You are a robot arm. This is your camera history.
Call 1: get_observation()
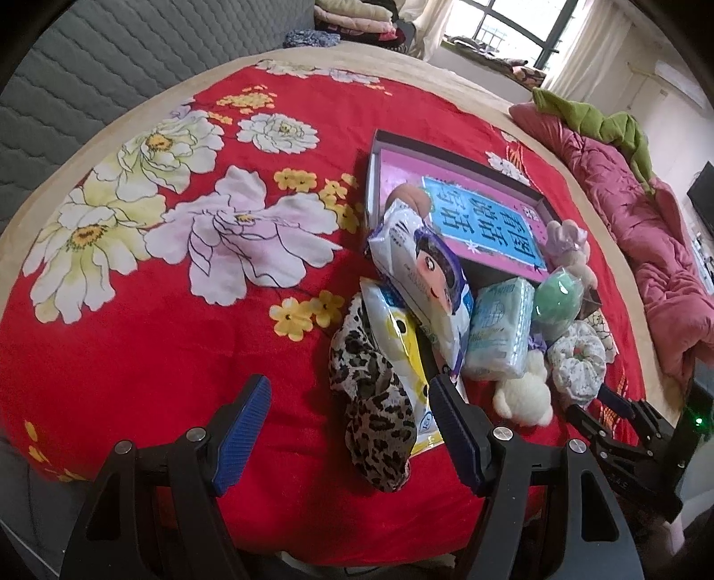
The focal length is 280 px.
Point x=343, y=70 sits 48 cm from the camera.
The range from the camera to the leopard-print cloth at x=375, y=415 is 12 cm.
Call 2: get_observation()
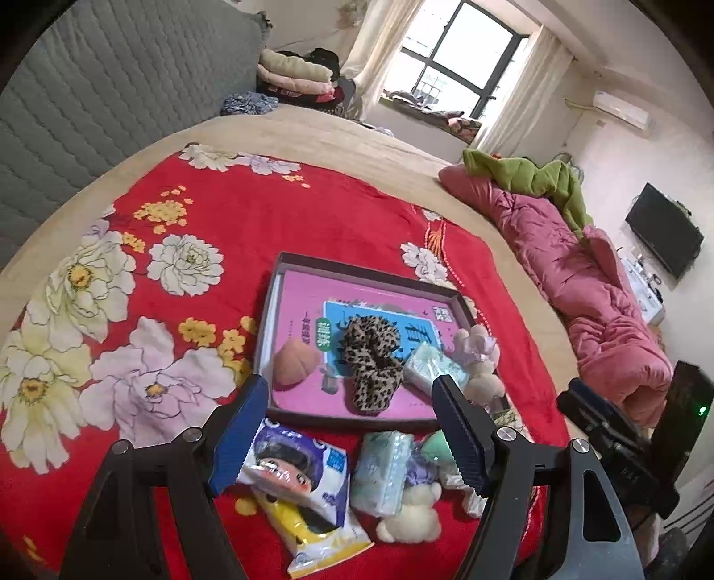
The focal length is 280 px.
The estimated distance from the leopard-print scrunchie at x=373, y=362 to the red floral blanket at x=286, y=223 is 28 cm.
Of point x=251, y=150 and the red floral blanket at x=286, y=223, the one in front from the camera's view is the red floral blanket at x=286, y=223.
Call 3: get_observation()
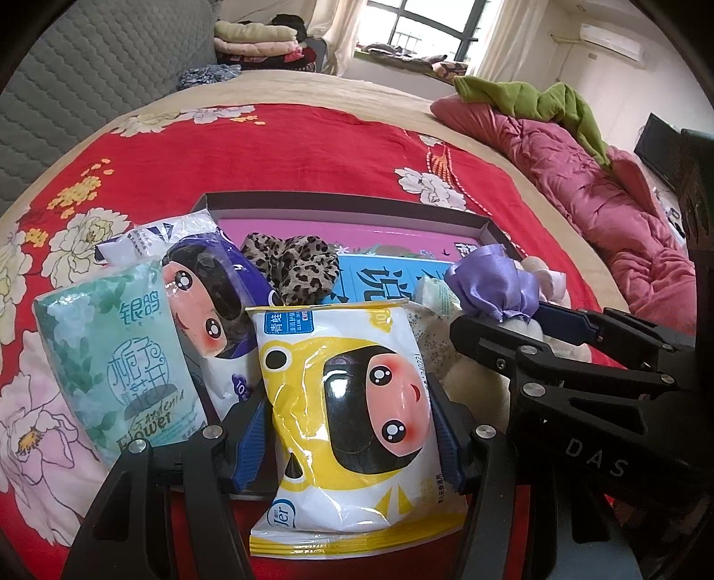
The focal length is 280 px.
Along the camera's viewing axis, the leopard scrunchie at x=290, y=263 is 17 cm out.
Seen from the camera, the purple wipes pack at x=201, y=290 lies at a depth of 10 cm.
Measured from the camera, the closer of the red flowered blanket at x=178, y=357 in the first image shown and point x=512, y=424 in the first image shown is the red flowered blanket at x=178, y=357 in the first image shown.
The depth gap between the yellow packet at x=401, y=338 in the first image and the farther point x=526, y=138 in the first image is 54 cm.
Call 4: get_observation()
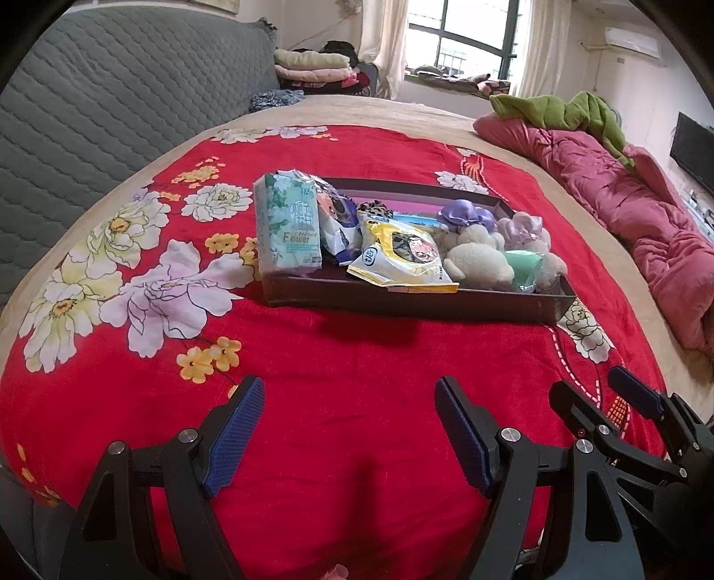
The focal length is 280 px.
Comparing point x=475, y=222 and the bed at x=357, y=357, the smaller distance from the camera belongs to the bed at x=357, y=357.
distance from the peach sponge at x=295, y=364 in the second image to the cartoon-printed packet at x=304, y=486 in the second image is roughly 11 cm
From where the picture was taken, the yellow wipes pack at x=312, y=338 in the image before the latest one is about 11 cm away.
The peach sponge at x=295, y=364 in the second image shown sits 25 cm from the camera.
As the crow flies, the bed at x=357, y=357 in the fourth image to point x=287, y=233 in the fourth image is 10 cm.
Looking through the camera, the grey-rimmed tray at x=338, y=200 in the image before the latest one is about 24 cm away.
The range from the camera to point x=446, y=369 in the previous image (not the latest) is 13 cm.
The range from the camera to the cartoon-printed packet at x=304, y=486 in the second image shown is 17 cm.
